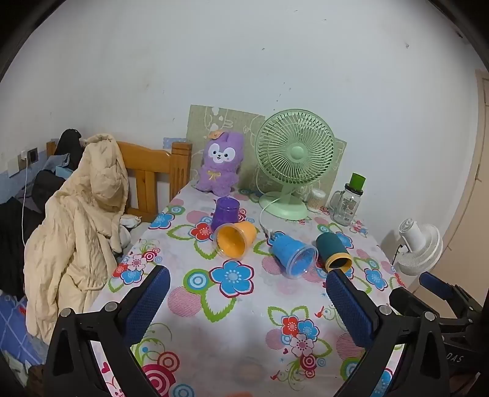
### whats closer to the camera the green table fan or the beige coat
The green table fan

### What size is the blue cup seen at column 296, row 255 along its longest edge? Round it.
10 cm

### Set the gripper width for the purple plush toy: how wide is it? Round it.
12 cm

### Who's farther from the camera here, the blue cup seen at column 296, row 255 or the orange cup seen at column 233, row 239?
The orange cup

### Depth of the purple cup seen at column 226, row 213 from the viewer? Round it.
42 cm

